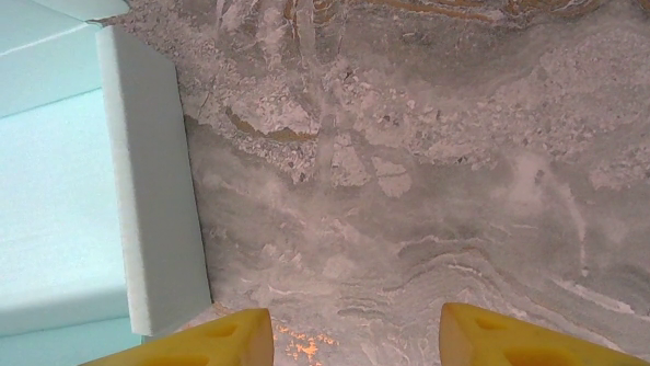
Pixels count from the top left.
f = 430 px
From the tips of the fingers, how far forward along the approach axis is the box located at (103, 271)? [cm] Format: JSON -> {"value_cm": 7.4}
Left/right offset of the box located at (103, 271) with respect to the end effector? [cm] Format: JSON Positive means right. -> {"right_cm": -10.6}
